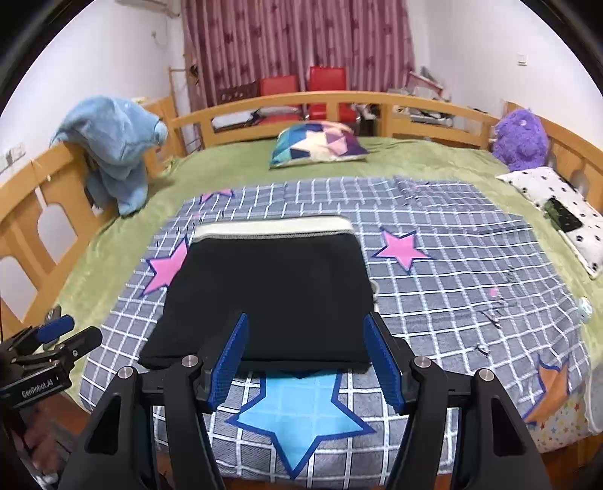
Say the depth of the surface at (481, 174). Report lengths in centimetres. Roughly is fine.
76 cm
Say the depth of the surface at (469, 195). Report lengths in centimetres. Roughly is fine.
59 cm
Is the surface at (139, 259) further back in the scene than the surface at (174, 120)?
no
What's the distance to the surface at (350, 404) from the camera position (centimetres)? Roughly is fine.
23 cm
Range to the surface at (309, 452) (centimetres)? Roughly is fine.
19 cm
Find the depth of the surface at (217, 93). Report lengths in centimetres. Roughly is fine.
185 cm
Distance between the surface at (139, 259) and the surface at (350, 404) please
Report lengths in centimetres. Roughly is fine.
55 cm
